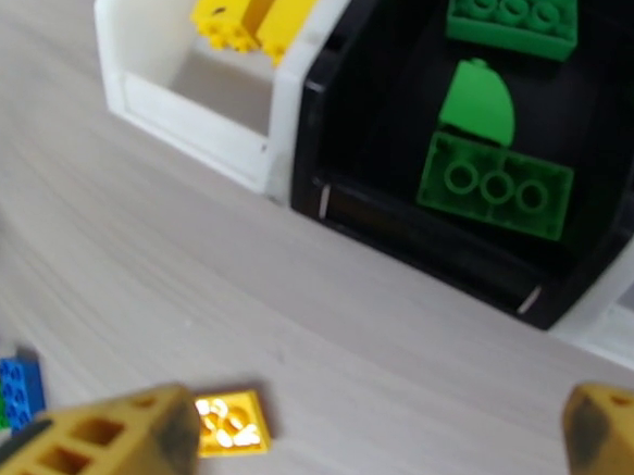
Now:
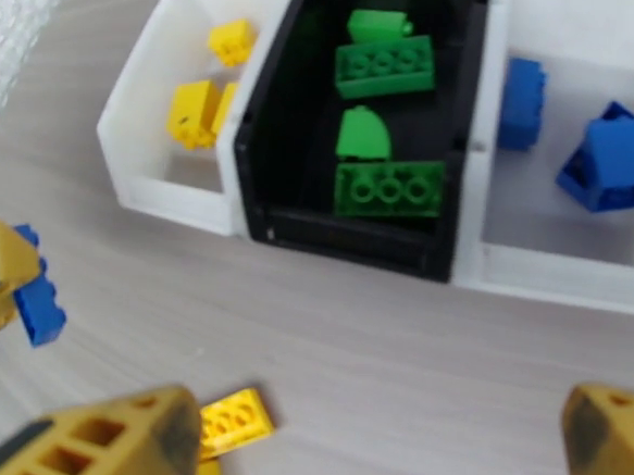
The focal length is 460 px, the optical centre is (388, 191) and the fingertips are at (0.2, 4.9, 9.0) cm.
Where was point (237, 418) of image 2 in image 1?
[226, 421]
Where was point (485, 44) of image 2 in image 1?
out of view
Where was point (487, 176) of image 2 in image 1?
out of view
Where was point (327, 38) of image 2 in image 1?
out of view
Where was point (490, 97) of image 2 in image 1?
out of view
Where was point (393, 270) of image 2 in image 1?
[478, 297]
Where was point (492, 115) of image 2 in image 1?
out of view
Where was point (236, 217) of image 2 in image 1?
[277, 176]
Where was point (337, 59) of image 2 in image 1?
out of view
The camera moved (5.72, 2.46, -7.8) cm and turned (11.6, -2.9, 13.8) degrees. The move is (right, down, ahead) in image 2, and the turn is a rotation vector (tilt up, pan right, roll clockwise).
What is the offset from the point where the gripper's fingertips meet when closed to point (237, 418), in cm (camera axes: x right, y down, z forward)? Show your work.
In image 1: (226, 421)
Lens distortion: small
With the camera's turn undone = (226, 421) rotated by (-11.6, 2.9, -13.8) degrees = (309, 583)
Parallax in y = 583 - 418 = 165 px
Pixels from centre = 583 - 191 = 392 px
Depth = (focal length × move down - pixels from centre × move ahead) / parallax = (460 × 2.46 - 392 × (-7.8)) / 165 = (1131.6 - (-3057.6)) / 165 = 4189.2 / 165 = 25.4 cm
Right of the camera ≈ -9.7 cm
Down from the camera ≈ 14.6 cm
Offset = (right, down, depth) - fingertips = (-9.7, 14.6, 25.4) - (0.2, 4.9, 9.0) = (-9.9, 9.7, 16.4) cm
Between the fingers? no
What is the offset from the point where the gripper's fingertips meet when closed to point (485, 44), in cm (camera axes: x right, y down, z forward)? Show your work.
In image 1: out of view, so can't triangulate
Depth ≈ 22.2 cm
Right of the camera ≈ 5.0 cm
Down from the camera ≈ -7.5 cm
Offset = (right, down, depth) - fingertips = (5.0, -7.5, 22.2) - (0.2, 4.9, 9.0) = (4.8, -12.4, 13.2) cm
Between the fingers? no
